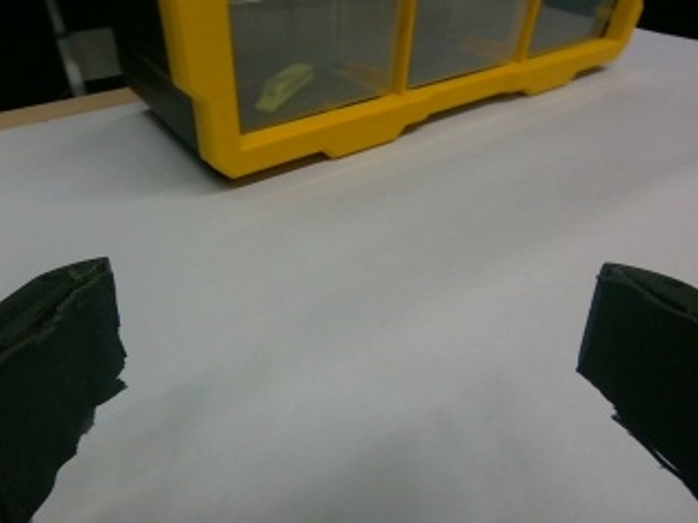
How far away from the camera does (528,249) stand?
0.227 metres

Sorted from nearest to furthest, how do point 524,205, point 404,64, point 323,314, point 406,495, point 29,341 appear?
point 29,341
point 406,495
point 323,314
point 524,205
point 404,64

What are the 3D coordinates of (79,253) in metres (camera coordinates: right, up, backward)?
(-0.124, 0.004, -0.206)

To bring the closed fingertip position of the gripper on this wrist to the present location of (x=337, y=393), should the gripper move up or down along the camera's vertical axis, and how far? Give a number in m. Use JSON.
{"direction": "down", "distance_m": 0.037}

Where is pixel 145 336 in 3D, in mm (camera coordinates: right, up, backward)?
(-77, -28, -171)

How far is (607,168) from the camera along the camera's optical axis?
0.293m

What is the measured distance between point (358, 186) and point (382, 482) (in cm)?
16.5

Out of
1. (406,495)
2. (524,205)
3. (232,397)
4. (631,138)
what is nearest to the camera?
(406,495)

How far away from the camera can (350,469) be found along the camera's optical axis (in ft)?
0.455

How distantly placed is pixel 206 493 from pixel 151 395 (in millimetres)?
40

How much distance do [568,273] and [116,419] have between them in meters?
0.189

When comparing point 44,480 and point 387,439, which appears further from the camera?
point 387,439

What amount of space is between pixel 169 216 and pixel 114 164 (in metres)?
0.072

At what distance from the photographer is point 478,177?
0.277 metres

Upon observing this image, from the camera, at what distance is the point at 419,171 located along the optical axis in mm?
280

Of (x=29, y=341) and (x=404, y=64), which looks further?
(x=404, y=64)

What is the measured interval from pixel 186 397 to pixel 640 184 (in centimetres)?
26.7

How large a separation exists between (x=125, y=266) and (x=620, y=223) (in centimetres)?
23.9

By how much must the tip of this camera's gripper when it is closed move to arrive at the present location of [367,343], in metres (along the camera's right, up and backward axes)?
(0.008, -0.023, -0.063)

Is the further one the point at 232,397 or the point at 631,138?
the point at 631,138

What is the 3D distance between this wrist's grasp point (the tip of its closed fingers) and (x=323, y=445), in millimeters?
58

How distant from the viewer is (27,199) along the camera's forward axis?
23.8 centimetres

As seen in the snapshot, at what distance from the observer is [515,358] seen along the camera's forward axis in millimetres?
176

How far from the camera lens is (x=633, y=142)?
0.323 m

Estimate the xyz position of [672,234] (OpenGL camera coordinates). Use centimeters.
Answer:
(15.6, 1.3, -24.3)

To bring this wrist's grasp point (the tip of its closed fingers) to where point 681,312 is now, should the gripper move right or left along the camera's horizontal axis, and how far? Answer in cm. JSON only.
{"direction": "right", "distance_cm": 5.1}

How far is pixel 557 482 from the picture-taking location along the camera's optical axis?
0.461 feet
